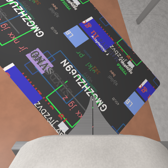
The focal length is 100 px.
The scene depth at the key located at 70,77 is 34cm.
The camera is separated from the surface at 28,79 by 32cm.
The surface at 121,4 appears at a camera distance of 141cm.
When the surface at 16,42 and the surface at 167,50 are compared by camera distance, the farther is the surface at 167,50.
The distance between the camera and the surface at 123,72 comes out to 38cm.
The surface at 50,69 lies at roughly 34cm from the camera.
